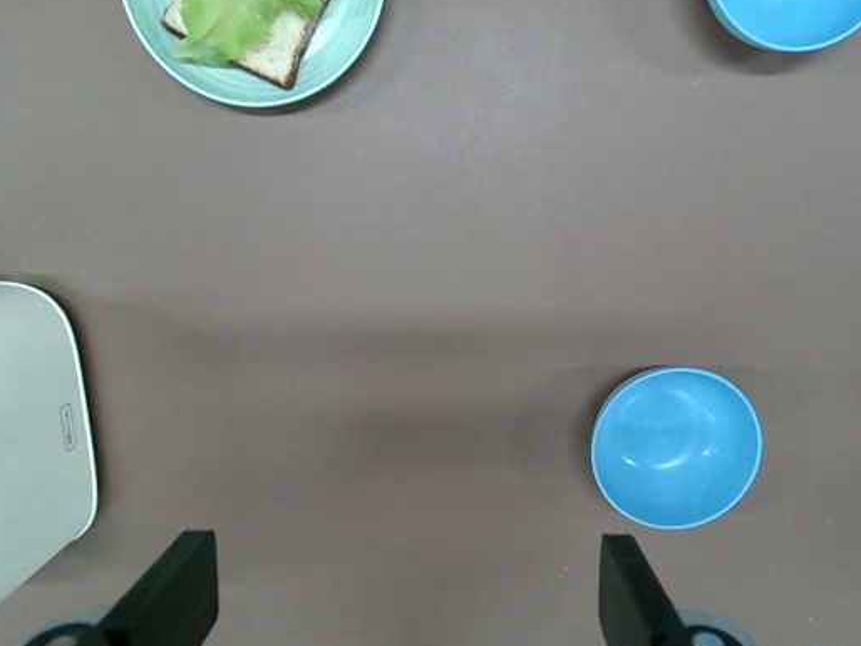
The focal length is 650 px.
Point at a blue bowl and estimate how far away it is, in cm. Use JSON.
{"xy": [675, 439], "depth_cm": 55.2}
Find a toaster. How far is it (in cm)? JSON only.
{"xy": [2, 446], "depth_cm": 44.1}
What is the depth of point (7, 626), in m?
0.60
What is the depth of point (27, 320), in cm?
49.3
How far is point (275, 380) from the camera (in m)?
0.55
